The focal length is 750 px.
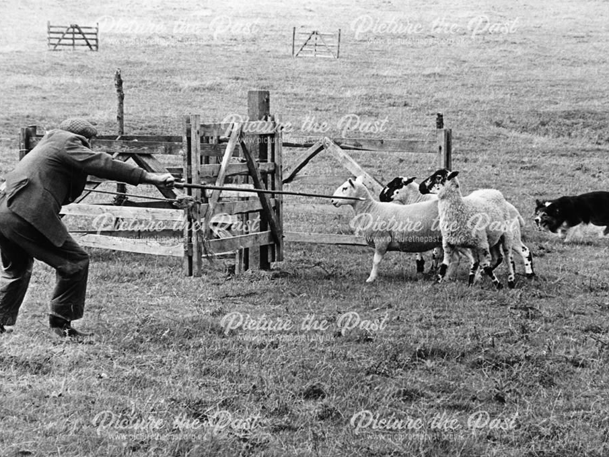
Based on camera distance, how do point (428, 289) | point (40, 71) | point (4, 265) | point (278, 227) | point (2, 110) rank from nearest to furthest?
point (4, 265)
point (428, 289)
point (278, 227)
point (2, 110)
point (40, 71)

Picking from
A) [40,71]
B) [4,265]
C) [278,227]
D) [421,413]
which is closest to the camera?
[421,413]

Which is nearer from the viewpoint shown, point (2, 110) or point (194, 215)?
point (194, 215)

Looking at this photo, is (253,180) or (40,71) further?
(40,71)

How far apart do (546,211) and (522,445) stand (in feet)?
31.8

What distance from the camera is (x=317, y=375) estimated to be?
6.38 m

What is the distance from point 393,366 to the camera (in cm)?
674

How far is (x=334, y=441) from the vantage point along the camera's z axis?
5.12 meters

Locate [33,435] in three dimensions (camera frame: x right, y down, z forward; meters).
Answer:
(-1.82, 1.39, 5.02)

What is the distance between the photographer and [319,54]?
138 feet

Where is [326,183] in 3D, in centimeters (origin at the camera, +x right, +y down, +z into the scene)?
(38, -76, 1266)

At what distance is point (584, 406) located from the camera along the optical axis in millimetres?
5878

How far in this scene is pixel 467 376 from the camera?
6520mm

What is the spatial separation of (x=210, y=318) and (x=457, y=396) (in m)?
3.13

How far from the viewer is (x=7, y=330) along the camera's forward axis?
7397 millimetres

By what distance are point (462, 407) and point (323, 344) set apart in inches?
74.1

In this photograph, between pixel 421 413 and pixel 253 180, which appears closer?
pixel 421 413

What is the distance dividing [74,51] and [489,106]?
24.5 meters

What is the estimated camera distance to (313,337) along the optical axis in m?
7.62

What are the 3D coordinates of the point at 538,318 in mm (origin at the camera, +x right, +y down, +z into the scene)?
(2670, 1024, 8541)

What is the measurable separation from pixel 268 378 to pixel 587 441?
2.51 meters

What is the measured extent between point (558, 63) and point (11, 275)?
35706 mm

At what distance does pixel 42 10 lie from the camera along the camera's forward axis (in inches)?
2168
